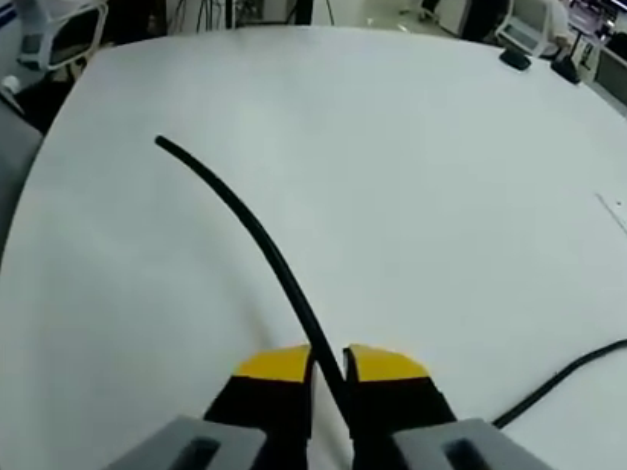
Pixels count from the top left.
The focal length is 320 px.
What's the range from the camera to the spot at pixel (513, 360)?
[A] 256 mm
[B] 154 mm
B
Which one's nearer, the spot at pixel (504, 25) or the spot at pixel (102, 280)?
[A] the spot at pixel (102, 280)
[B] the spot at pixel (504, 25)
A
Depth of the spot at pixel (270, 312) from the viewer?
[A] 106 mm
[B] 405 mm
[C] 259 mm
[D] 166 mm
D
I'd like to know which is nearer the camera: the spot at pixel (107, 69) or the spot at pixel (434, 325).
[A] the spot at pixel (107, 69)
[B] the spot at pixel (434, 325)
B
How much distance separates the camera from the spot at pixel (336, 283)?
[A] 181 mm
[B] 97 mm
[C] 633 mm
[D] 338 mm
A
